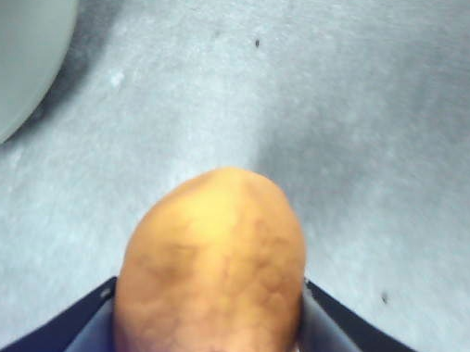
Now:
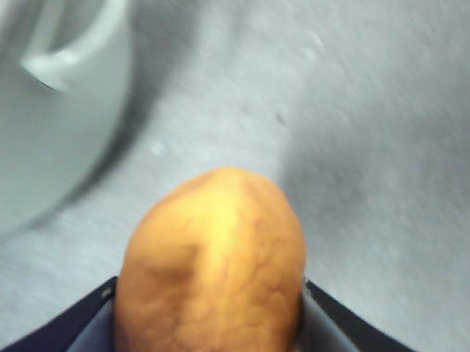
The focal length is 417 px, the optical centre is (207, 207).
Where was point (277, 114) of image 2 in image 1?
[255, 37]
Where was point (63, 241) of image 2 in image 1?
[15, 185]
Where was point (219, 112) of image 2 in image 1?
[187, 35]
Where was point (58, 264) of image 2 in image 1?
[11, 211]
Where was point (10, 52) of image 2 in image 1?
out of view
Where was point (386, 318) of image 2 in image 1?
[366, 265]
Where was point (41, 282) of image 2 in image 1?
out of view
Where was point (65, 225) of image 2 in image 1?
[16, 168]
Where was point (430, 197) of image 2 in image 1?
[421, 134]
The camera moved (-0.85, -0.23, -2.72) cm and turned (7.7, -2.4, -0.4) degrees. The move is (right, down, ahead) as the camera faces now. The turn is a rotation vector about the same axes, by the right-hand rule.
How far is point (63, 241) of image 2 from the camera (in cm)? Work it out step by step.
In image 1: (15, 185)
Lens distortion: small
With the camera's turn undone = (15, 185) rotated by (-7.7, 2.4, 0.4) degrees = (35, 240)
Disparity in x = 35 − 63 = -28 px
Pixels from centre = 35 − 207 = -172 px
Depth = (focal length × move right − pixels from centre × move ahead) ÷ disparity = (417 × (-0.85) − (-172) × (-2.72)) ÷ (-28) = (-354.45 − 467.84) ÷ (-28) = -822.29 ÷ (-28) = 29.4 cm
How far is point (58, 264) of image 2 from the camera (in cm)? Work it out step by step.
In image 1: (11, 211)
Lens distortion: small
With the camera's turn undone = (11, 211) rotated by (-7.7, 2.4, 0.4) degrees = (30, 266)
Disparity in x = 30 − 58 = -28 px
Pixels from centre = 30 − 207 = -177 px
Depth = (focal length × move right − pixels from centre × move ahead) ÷ disparity = (417 × (-0.85) − (-177) × (-2.72)) ÷ (-28) = (-354.45 − 481.44) ÷ (-28) = -835.89 ÷ (-28) = 29.9 cm
